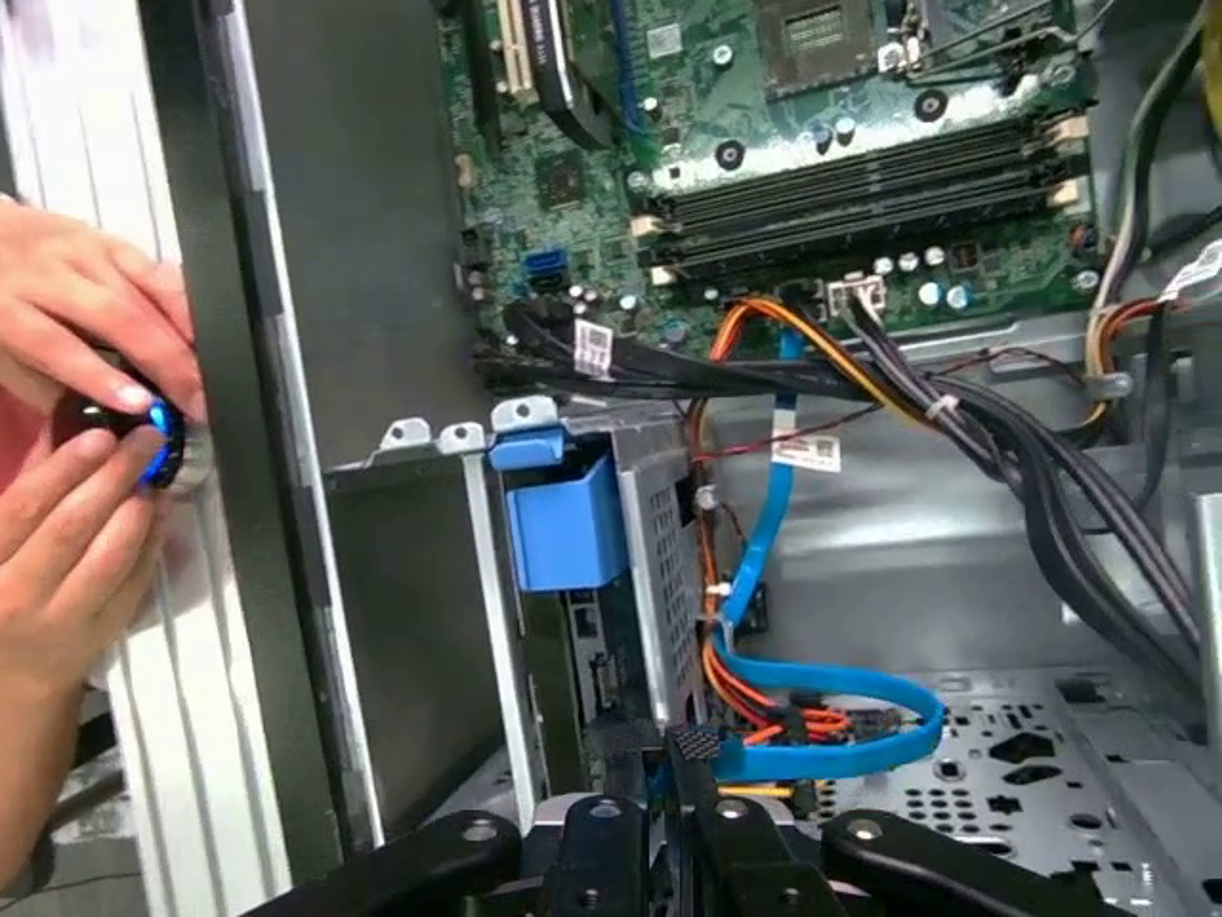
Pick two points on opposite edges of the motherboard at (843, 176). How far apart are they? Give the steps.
Actual size ≈ 24.6 cm
Edge pixels: (457, 176), (1089, 176)
Size in pixels = 1089 − 457 = 632 px
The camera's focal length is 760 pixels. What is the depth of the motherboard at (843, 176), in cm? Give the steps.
Depth = focal length × actual size ÷ size in pixels = 760 × 24.6 ÷ 632 = 29.6 cm
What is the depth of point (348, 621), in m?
0.201
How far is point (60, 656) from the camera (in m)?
0.420
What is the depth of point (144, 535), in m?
0.385
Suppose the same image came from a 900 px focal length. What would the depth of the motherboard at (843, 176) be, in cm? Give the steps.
Depth = focal length × actual size ÷ size in pixels = 900 × 24.6 ÷ 632 = 35.0 cm
